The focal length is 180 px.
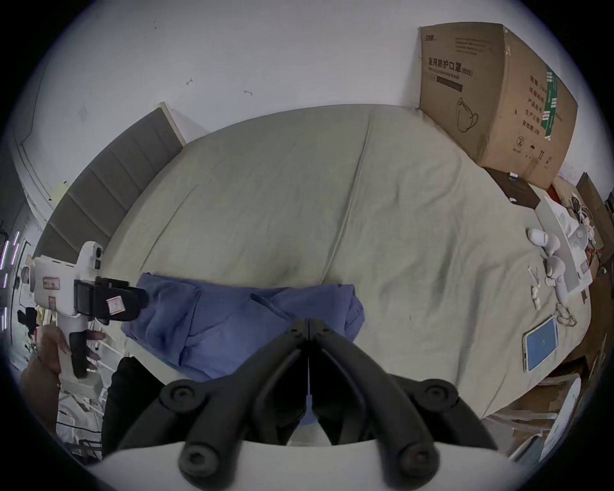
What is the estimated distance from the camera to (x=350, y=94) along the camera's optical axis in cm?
72.1

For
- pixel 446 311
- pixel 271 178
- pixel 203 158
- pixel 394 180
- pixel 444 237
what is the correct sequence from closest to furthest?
pixel 446 311, pixel 444 237, pixel 394 180, pixel 271 178, pixel 203 158

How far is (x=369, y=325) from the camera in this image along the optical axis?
0.699 feet

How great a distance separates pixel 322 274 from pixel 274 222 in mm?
141

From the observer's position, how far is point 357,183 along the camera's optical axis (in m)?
0.365

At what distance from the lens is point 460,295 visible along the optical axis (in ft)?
0.667

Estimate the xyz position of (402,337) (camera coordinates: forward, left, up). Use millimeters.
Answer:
(195, -124, -119)

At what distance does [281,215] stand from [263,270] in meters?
0.117

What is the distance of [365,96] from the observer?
71.9 cm

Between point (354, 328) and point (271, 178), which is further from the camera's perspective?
point (271, 178)

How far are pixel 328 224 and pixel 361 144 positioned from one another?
32.1 centimetres

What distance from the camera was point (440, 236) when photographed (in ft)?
0.862

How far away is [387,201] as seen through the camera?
12.69 inches

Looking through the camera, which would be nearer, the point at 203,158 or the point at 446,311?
the point at 446,311

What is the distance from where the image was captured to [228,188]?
0.445 m

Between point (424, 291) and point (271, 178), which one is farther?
point (271, 178)

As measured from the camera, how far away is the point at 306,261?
0.283 metres

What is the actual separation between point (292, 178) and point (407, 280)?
1.080ft

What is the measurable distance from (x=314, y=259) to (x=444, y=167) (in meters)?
0.435

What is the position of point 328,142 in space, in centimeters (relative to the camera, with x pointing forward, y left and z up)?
(49.6, -6.5, 31.7)

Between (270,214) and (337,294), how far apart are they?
211 millimetres

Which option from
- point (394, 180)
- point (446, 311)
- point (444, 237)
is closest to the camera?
point (446, 311)

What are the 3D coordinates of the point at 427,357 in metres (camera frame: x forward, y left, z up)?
(0.172, -0.156, -0.145)
